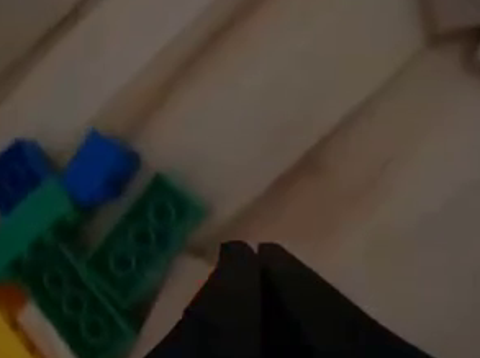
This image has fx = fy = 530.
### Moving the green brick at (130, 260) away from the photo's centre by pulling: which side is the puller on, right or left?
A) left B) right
A

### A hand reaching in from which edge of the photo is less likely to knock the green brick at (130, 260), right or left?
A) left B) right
B

